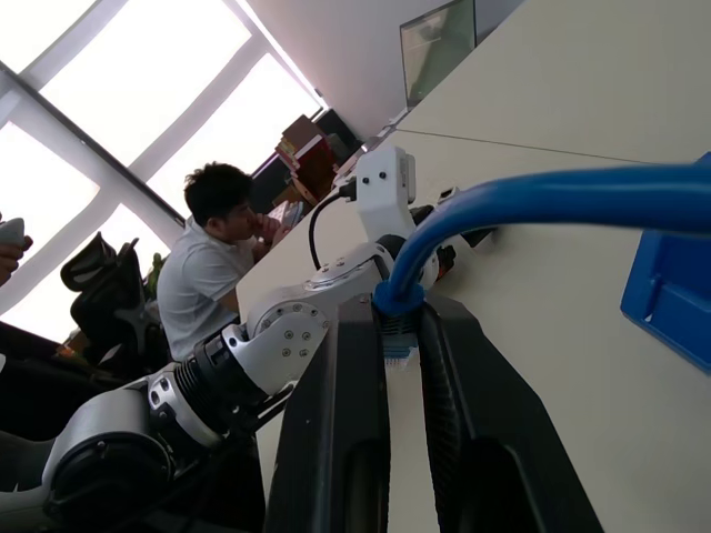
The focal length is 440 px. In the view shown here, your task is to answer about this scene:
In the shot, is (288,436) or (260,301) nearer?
(288,436)

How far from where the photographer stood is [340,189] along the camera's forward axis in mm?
362

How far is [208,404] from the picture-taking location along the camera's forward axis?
0.937 feet

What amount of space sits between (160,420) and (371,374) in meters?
0.264

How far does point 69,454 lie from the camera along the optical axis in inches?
9.70

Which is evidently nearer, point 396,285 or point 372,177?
point 396,285

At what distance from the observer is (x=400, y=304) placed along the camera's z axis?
0.089 metres

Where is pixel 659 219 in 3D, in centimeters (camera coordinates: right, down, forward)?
(3.4, -0.5, 4.7)

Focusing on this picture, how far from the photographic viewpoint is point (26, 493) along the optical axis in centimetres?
25.0

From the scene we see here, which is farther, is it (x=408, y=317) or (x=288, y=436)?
(x=408, y=317)

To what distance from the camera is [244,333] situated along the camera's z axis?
29.2 cm

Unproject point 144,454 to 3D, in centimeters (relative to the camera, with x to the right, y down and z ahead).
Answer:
(-12.4, 11.4, 26.3)

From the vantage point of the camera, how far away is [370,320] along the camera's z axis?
0.081m

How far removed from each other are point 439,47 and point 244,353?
1.002 meters

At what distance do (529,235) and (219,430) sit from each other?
293 mm

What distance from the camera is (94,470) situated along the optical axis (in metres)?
0.246

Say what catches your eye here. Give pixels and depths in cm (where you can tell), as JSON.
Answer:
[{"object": "cable", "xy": [534, 199]}, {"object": "person", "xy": [208, 268], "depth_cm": 113.1}]

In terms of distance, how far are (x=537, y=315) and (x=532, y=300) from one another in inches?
0.64
